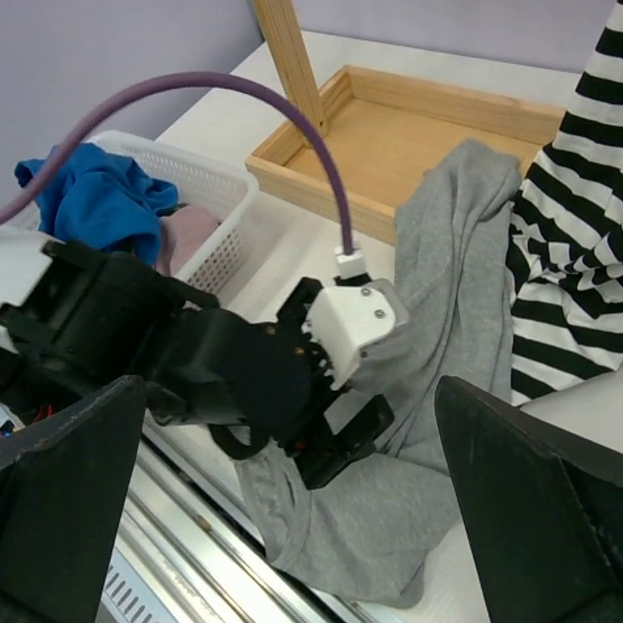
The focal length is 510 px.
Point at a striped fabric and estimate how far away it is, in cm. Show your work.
Pixel: (610, 203)
Endpoints: (607, 26), (607, 371)
Size in the image = 371 - 26 = 345 px
Physical size ~ 29.9 cm
Distance from the camera = focal length * physical size / size in the image = 510 * 29.9 / 345 = 44.2 cm
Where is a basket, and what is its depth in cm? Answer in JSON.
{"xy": [207, 183], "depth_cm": 67.2}
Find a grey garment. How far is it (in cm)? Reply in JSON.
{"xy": [358, 536], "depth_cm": 44.4}
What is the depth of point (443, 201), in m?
0.546
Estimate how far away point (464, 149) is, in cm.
64.5
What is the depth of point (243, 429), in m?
0.329
